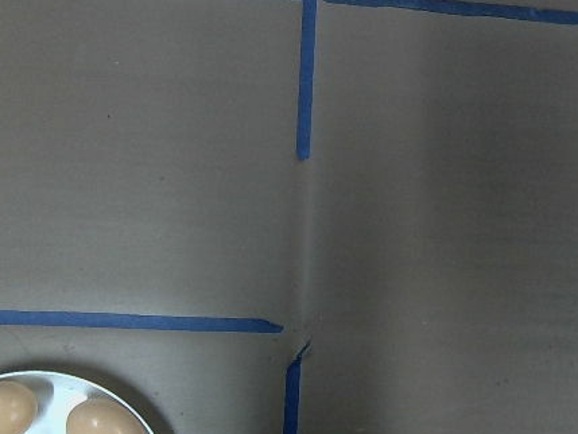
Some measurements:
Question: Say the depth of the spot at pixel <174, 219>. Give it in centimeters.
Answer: ~43.9 cm

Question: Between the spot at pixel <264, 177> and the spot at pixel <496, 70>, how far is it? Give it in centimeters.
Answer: ~18.6 cm

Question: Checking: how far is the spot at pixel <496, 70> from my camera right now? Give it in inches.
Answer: ~17.9 in

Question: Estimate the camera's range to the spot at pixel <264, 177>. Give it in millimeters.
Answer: ~443 mm

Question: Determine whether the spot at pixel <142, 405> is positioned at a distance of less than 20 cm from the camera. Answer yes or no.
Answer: No

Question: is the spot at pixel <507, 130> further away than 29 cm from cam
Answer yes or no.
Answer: Yes

